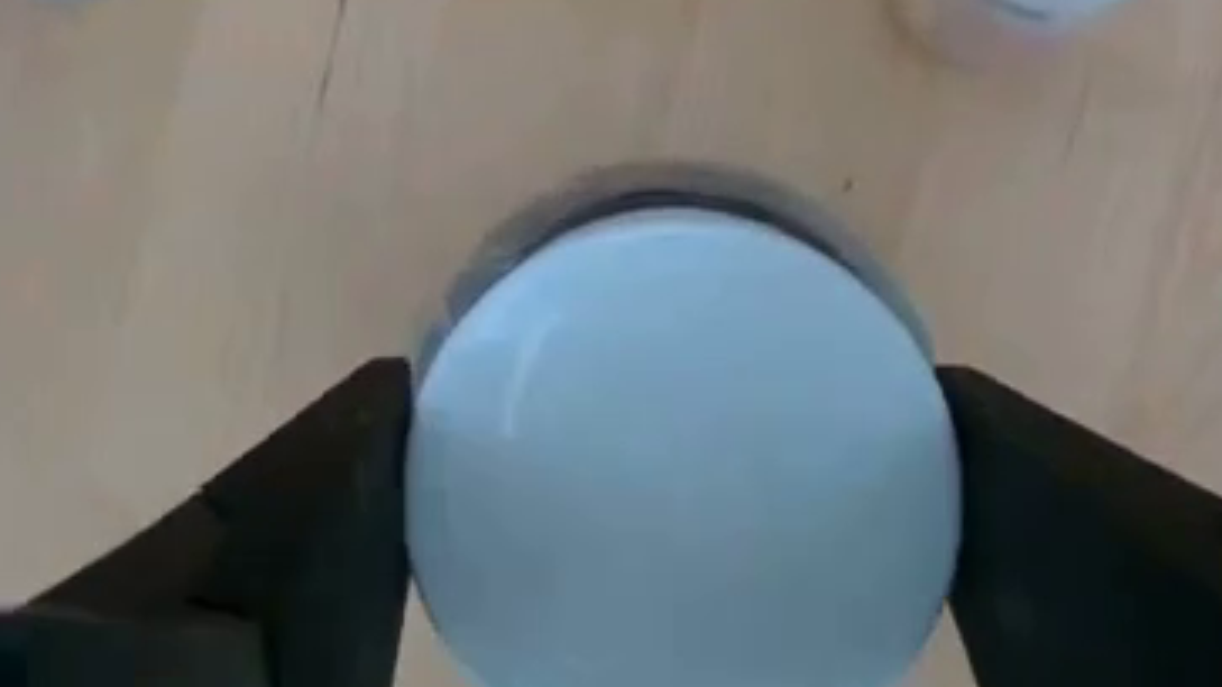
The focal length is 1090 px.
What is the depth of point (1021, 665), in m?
0.083
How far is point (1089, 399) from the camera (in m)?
0.216
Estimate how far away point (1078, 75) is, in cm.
21.7
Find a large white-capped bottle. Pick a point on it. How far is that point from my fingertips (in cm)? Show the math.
Where the fingertips would meet: pixel (675, 434), depth ≈ 11.0 cm
Large white-capped bottle: pixel (688, 483), depth ≈ 9.0 cm
Ahead = object depth − fingertip depth = 9.0 − 11.0 = -2.0 cm
Right of the fingertips ≈ -0.1 cm
Down from the fingertips ≈ 0.1 cm
Total distance = √(ahead² + right² + down²) = √((-2.0)² + (-0.1)² + 0.1²) = 2.0 cm
